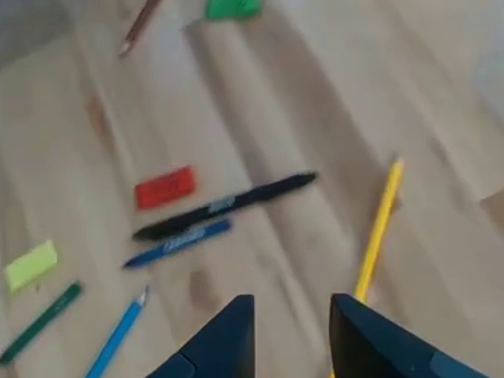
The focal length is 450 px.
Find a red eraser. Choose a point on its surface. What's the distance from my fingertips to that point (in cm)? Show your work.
Where the fingertips would meet: at (297, 314), depth ≈ 10.9 cm
Red eraser: at (164, 188), depth ≈ 35.5 cm
Ahead = object depth - fingertip depth = 35.5 - 10.9 = 24.6 cm
Right of the fingertips ≈ -8.1 cm
Down from the fingertips ≈ -5.7 cm
Total distance = √(ahead² + right² + down²) = √(24.6² + (-8.1)² + (-5.7)²) = 26.5 cm
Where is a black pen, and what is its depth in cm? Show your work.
Location: (154, 232)
Opposite edges: (137, 238), (316, 173)
Apparent span = √((316 - 137)² + (238 - 173)²) = 190 px
Actual span ≈ 14.4 cm
Distance = focal length × actual span / apparent span = 450 × 14.4 / 190 = 34.1 cm
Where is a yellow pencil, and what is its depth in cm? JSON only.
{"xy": [386, 206], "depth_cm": 30.9}
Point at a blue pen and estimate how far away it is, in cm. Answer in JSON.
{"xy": [136, 306], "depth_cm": 33.3}
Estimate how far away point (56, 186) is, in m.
0.38
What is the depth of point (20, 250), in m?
0.37
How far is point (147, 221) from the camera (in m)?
0.35
